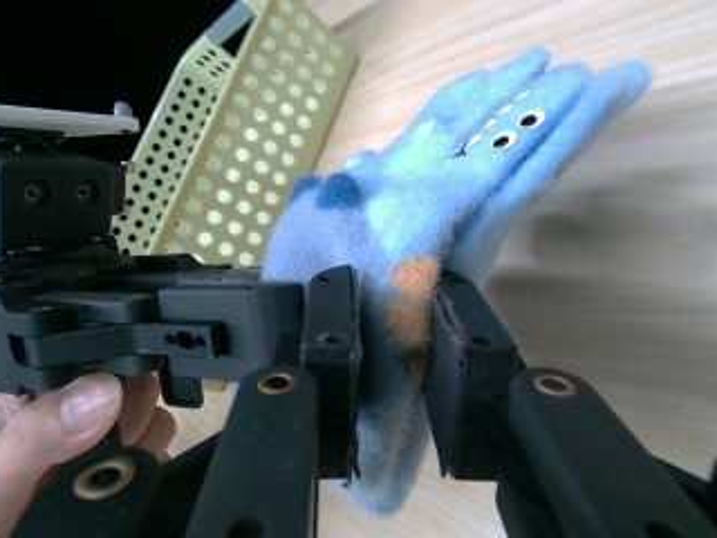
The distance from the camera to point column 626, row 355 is 0.146 meters.
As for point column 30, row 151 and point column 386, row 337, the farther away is point column 30, row 151.
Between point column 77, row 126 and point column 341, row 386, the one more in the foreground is point column 341, row 386.
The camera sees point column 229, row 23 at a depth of 0.398 meters.
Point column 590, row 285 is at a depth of 0.163 meters.
